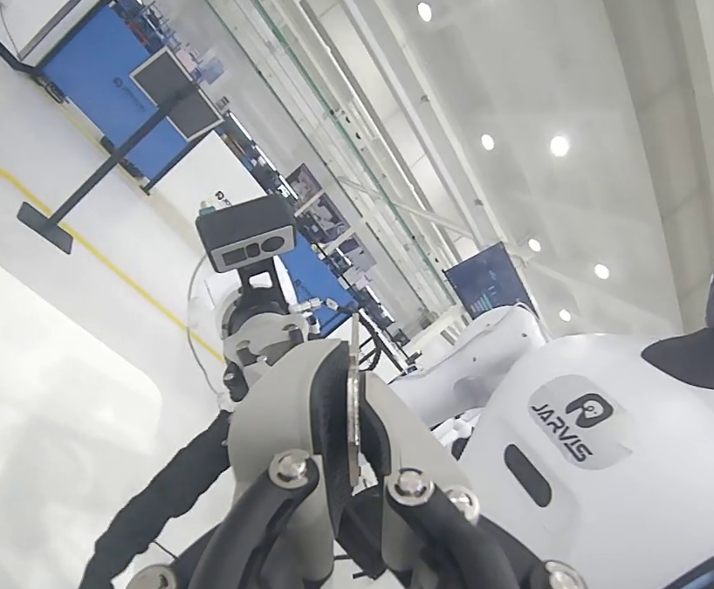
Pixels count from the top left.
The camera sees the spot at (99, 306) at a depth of 87.7 in.
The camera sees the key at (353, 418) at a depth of 4.4 in.
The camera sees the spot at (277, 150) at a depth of 237.4 in.
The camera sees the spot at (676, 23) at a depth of 141.0 in.
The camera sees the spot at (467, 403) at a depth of 23.1 in.
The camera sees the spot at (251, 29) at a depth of 215.7 in.
